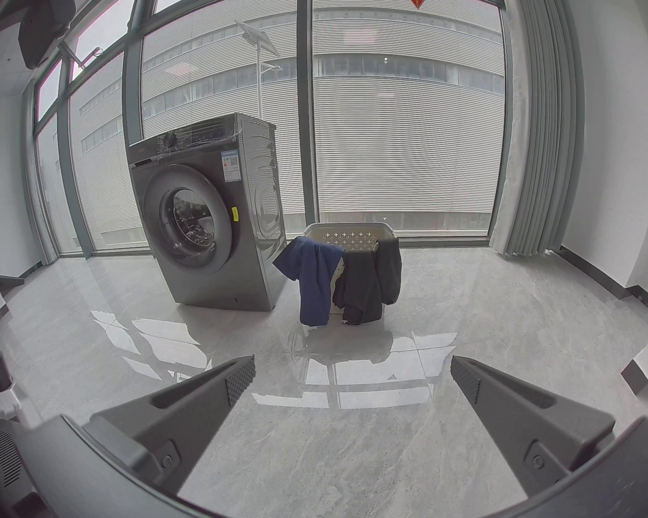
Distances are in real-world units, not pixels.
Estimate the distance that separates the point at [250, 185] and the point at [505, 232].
159.5 cm
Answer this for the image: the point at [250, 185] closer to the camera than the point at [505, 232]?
Yes
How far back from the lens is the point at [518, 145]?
90.6 cm
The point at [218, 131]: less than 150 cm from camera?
Yes
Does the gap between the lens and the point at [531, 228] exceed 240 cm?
No
